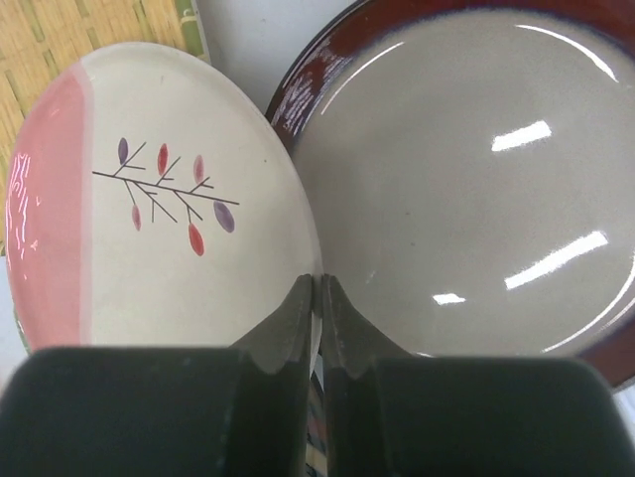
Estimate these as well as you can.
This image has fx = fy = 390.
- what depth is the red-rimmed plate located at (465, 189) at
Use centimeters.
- 18.0 centimeters
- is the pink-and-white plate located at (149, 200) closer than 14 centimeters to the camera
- no
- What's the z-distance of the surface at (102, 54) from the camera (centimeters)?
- 18.6 centimeters
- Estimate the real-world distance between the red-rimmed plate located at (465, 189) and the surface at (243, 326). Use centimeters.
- 12.5 centimeters
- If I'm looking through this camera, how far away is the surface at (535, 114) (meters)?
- 0.165 meters
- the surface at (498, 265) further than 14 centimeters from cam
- yes
